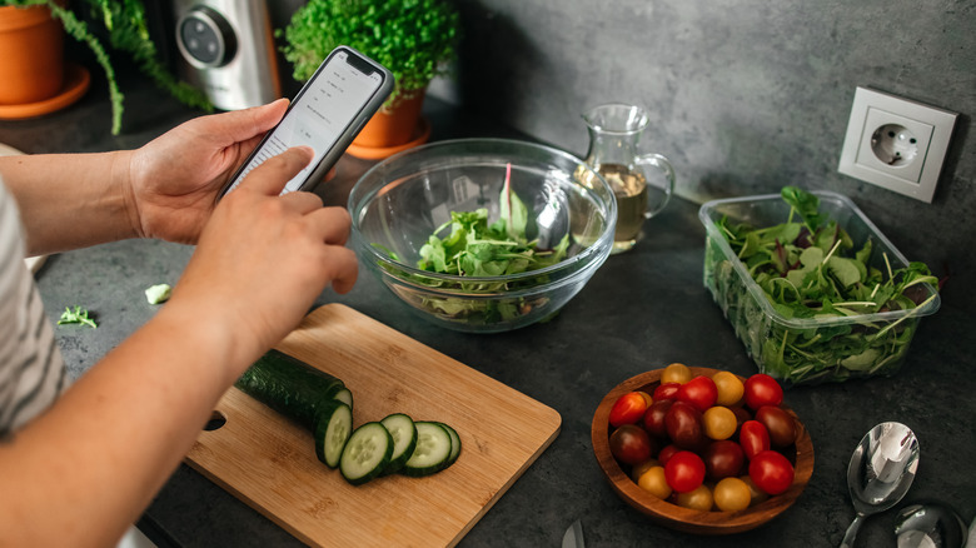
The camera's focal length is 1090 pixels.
How far is the container of greens at (x=813, y=287) from me, looking through this camera? (Unit: cm)

About 80.4 cm.

In this image, is the plastic container at (x=808, y=334) narrower than 40 cm? (yes/no)

Yes.

What's the minimum gripper opening that fits around the salad greens in bowl at (x=482, y=229)? (Unit: cm)

21.8 cm or so.

Could you tell me the width of the container of greens at (x=813, y=287)? (Unit: cm)

Maybe 18.2 cm.

